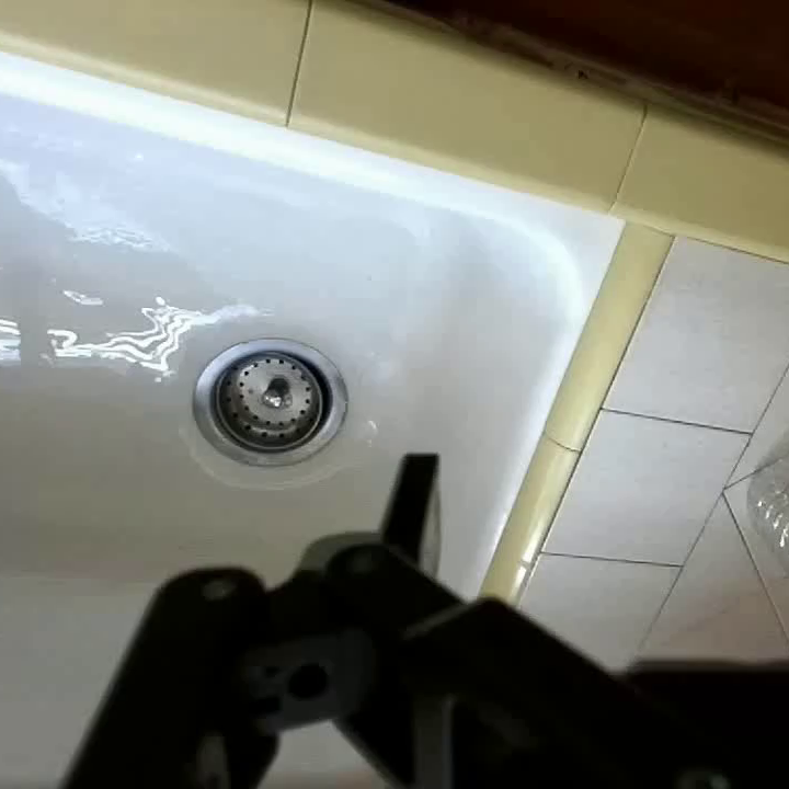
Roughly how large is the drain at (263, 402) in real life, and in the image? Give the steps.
Actual size ≈ 11.1 cm
Endpoints: (194, 402), (345, 402)
Size in the image = 345 - 194 = 151 px
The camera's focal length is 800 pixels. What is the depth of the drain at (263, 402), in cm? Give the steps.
Depth = focal length × actual size / size in the image = 800 × 11.1 / 151 = 58.8 cm
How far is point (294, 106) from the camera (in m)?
0.339
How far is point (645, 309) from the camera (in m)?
0.449
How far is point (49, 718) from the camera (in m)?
0.698
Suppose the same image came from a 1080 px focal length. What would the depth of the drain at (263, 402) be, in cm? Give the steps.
Depth = focal length × actual size / size in the image = 1080 × 11.1 / 151 = 79.4 cm
